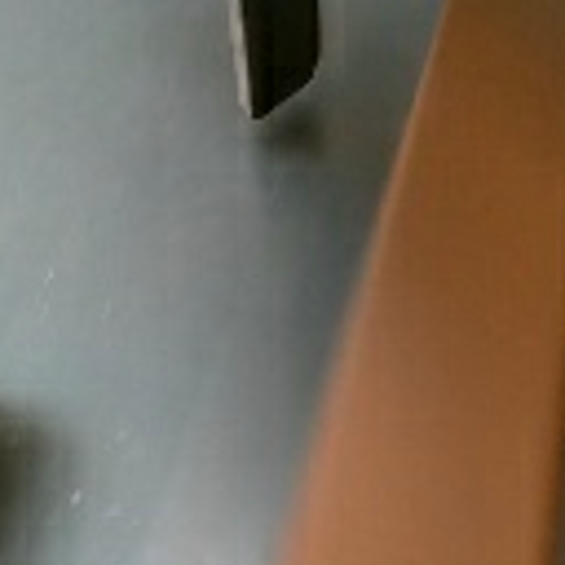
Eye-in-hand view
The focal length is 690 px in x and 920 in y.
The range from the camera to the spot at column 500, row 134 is 11.2 cm.
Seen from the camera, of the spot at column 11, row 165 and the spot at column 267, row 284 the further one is the spot at column 11, row 165.
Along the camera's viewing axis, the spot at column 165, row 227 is 16.4 cm out.
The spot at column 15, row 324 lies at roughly 15.3 cm from the camera.
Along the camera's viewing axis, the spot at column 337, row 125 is 17.6 cm out.
